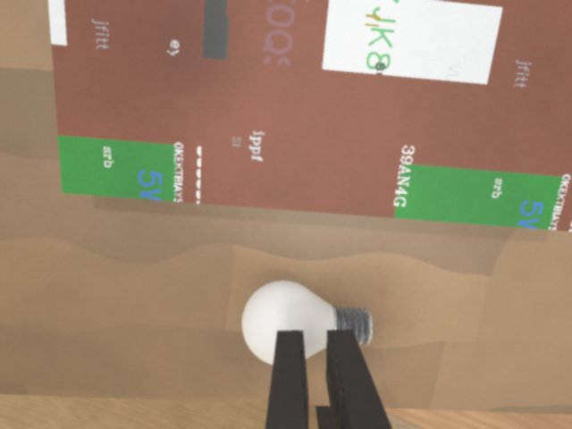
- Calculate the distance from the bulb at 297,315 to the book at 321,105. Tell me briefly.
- Approximately 8.3 centimeters.
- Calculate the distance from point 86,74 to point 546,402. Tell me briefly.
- Approximately 27.4 centimeters.
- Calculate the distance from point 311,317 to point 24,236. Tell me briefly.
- Approximately 13.8 centimeters.
